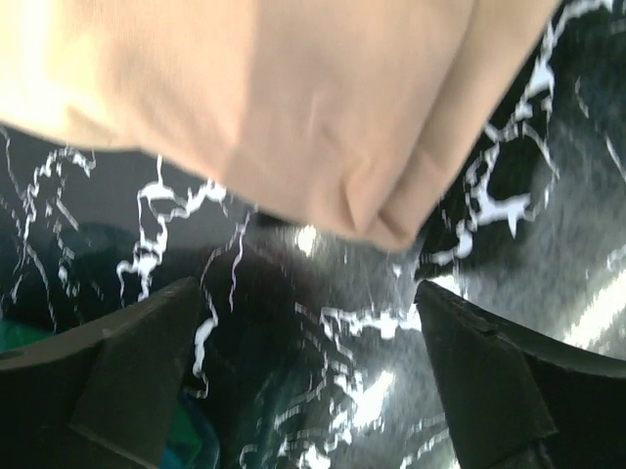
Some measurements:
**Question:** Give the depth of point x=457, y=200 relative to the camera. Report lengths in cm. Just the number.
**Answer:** 14.0

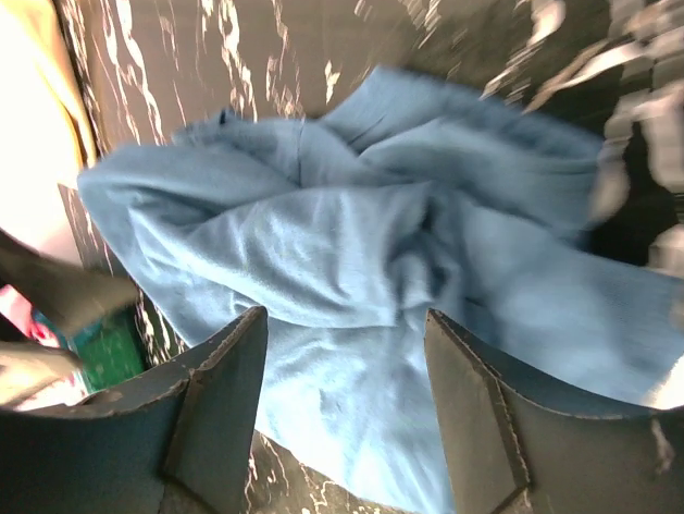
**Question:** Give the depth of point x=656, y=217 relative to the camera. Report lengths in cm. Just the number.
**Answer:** 13.1

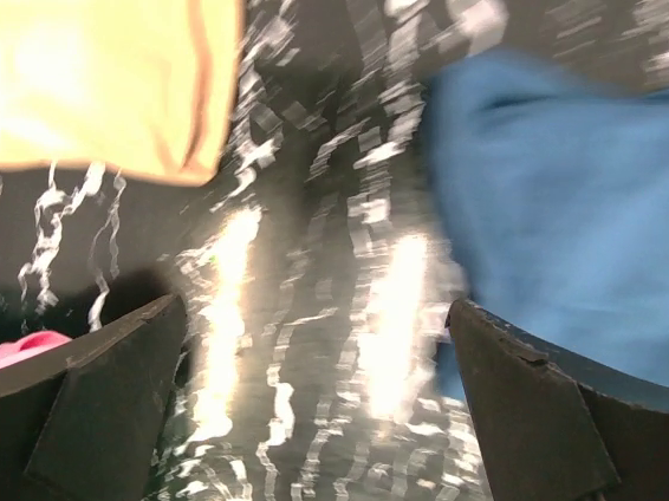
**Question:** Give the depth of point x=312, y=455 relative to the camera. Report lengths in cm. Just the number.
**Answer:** 35.4

